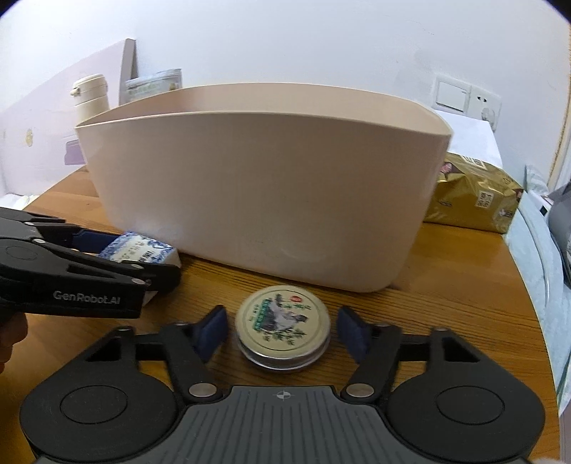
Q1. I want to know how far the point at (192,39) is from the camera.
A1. 48.6 centimeters

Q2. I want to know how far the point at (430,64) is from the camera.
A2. 39.5 centimeters

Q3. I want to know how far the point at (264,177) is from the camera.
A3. 12.9 centimeters

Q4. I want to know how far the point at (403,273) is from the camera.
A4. 19.8 centimeters

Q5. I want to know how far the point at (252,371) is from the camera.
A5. 13.5 centimeters

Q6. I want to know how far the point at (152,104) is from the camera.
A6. 25.4 centimeters

